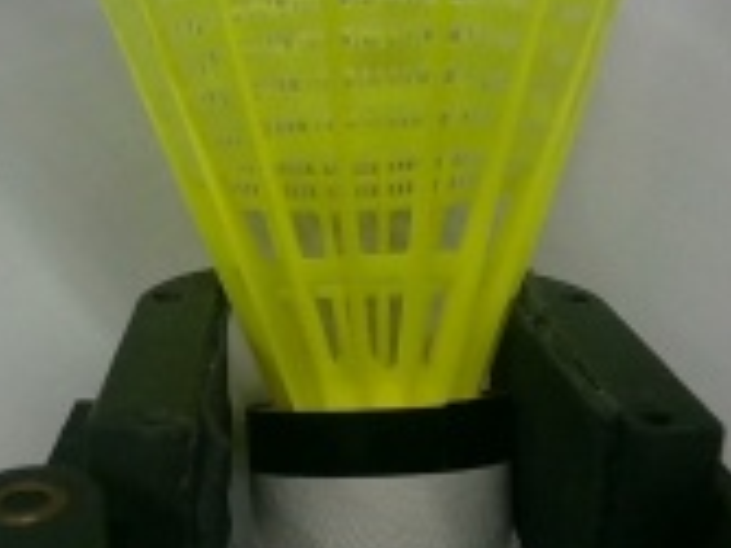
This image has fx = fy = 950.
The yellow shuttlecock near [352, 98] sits 7.4 centimeters from the camera.
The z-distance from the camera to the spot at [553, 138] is 7.9 centimeters.
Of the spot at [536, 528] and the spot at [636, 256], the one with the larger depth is the spot at [636, 256].
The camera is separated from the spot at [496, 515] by 8.2 centimeters.
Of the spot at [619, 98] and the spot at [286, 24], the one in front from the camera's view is the spot at [286, 24].
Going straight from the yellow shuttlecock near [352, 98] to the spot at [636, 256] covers 6.3 centimeters.
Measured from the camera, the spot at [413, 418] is 7.8 centimeters away.
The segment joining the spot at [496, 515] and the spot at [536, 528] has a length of 0.3 centimeters.
